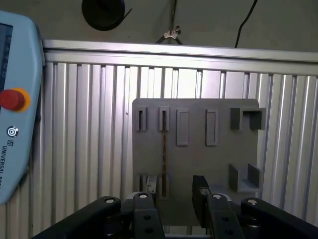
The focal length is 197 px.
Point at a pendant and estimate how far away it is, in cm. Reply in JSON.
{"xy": [22, 59], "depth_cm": 28.7}
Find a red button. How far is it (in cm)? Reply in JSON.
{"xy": [13, 98], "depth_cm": 27.4}
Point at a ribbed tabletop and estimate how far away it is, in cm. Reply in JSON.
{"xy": [89, 125], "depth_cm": 32.8}
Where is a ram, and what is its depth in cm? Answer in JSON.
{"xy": [163, 149], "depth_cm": 32.1}
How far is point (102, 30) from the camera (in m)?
1.090
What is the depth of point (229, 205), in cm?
10.3
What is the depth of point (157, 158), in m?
0.323
